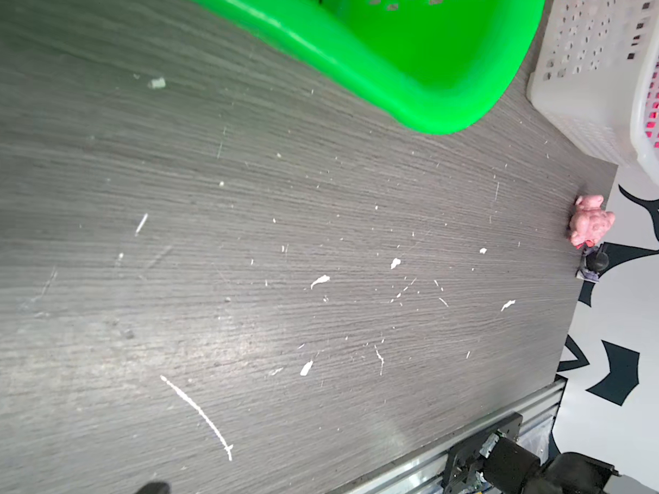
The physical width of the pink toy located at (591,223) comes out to 57 mm.
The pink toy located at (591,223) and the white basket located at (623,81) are 262 mm apart.
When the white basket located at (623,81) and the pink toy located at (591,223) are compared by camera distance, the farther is the pink toy.
